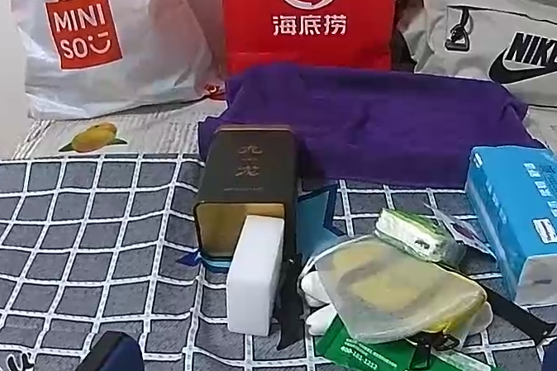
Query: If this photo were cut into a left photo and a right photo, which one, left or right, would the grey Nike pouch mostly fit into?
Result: right
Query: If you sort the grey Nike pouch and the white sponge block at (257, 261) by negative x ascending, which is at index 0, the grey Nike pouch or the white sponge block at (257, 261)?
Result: the grey Nike pouch
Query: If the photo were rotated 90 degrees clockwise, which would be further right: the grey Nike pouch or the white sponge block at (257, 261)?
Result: the grey Nike pouch
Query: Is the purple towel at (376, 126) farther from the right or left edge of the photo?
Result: left
